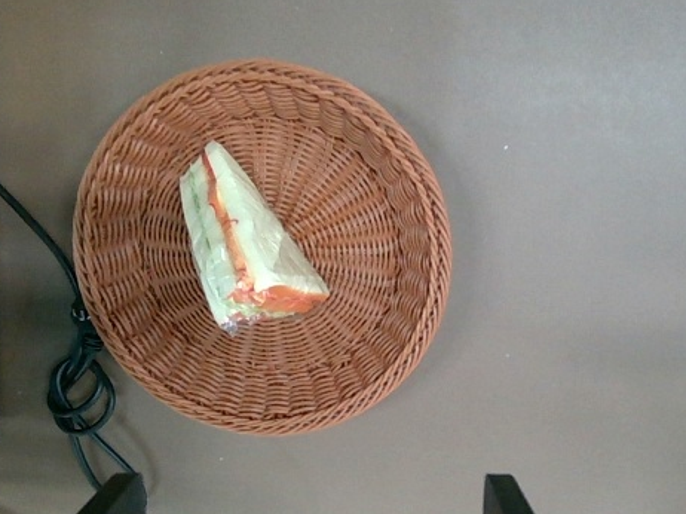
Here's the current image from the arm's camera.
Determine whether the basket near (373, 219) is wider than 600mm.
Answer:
no
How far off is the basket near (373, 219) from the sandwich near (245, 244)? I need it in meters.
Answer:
Roughly 0.12m in a straight line.
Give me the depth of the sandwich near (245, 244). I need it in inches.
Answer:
I'd say 15in.
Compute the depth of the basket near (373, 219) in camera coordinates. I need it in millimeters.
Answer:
471mm, roughly.
